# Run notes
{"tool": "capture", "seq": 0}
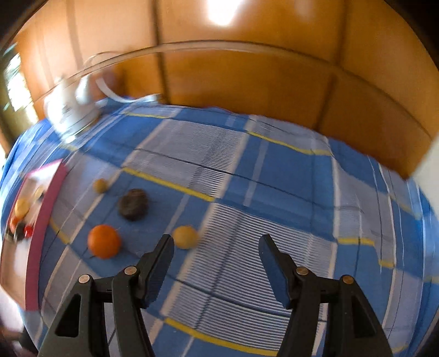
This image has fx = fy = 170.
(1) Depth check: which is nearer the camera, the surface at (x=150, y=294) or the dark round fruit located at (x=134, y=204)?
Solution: surface at (x=150, y=294)
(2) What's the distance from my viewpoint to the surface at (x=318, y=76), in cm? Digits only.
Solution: 22.5
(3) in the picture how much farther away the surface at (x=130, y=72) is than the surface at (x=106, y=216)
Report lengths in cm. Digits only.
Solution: 13.9
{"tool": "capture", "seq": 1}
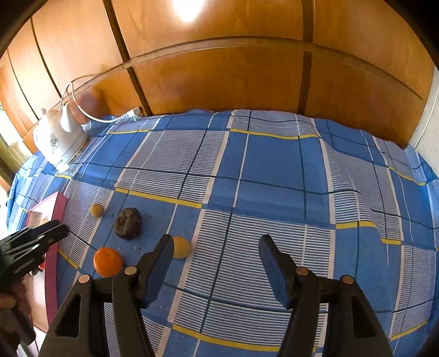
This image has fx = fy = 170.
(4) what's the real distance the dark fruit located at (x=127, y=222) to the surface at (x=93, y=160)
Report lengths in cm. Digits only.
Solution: 23.7
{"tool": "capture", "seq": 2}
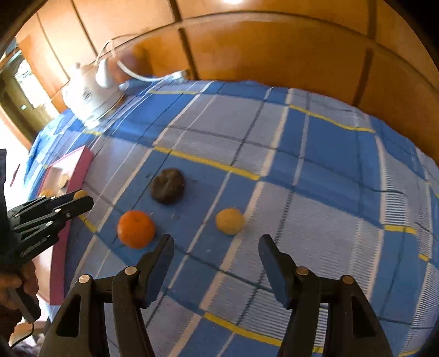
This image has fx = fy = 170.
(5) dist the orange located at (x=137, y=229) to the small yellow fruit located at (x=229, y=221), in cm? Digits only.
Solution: 9.2
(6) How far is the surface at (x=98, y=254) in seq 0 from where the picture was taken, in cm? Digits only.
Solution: 14.8
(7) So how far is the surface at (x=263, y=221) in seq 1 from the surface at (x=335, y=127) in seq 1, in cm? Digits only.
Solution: 27.2
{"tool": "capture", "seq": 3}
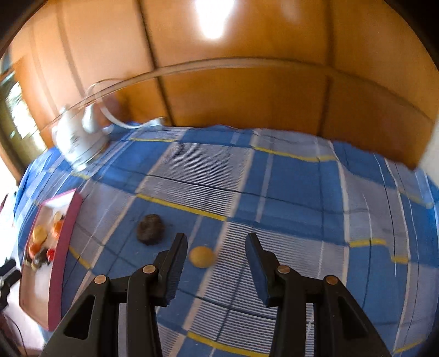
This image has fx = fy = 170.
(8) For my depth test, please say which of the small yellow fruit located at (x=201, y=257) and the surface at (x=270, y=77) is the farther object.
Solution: surface at (x=270, y=77)
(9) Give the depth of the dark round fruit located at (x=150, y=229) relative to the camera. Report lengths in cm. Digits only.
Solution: 20.5
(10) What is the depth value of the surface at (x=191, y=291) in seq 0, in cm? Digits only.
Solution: 15.2
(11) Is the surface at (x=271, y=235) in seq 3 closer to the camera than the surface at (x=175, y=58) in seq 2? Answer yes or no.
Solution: yes
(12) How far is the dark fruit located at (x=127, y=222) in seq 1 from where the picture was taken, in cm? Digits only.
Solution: 19.6
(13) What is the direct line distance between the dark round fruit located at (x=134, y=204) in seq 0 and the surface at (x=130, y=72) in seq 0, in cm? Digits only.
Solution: 40.8
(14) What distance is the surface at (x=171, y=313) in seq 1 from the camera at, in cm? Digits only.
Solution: 14.8
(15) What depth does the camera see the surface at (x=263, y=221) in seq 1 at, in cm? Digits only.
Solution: 19.5
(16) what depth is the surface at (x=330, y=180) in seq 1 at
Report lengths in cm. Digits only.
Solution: 19.8
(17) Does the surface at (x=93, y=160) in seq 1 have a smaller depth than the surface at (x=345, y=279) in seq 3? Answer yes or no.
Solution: no
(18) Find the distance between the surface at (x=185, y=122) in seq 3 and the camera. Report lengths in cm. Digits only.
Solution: 42.2
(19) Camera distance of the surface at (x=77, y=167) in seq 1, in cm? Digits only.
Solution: 32.2
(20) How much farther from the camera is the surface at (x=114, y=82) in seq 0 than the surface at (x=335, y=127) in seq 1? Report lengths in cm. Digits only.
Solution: 10.4
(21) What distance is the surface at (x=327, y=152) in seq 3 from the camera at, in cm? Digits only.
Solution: 26.5
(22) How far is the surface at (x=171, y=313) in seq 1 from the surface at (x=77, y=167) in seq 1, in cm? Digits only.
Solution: 40.5
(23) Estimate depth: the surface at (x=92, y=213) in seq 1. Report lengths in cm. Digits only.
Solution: 22.2
